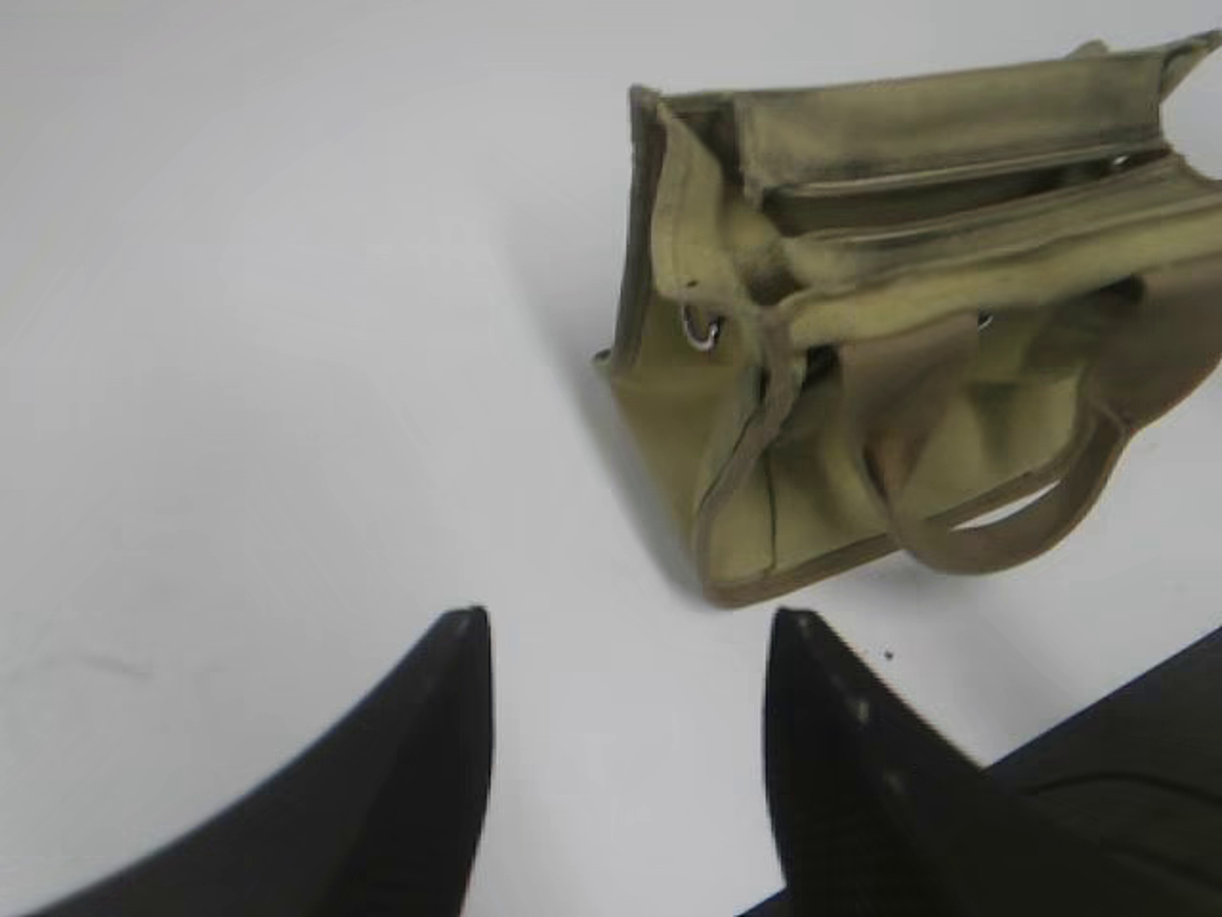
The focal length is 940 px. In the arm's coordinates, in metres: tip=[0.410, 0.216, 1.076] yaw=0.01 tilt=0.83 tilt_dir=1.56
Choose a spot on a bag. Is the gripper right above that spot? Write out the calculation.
Bag: at (898, 383)
Spot straight below the gripper: (603, 836)
Offset right in the image: about 0.093 m
Offset up in the image: about 0.129 m
Image right, in the arm's axes = (cos(yaw), sin(yaw)) = (cos(0.01), sin(0.01)) = (1.000, 0.010)
Image up, in the arm's axes = (-sin(yaw), cos(yaw)) = (-0.010, 1.000)
Move = offset right * image right + offset up * image up = 0.093 * (1.000, 0.010) + 0.129 * (-0.010, 1.000) = (0.092, 0.130) m
Goal = tip + move = (0.410, 0.216) + (0.092, 0.130) = (0.502, 0.346) m
Length of the move = sqrt(0.092^2 + 0.130^2) = 0.159 m
Lined up (within 0.02 m)? 0.159 >= 0.02, so no
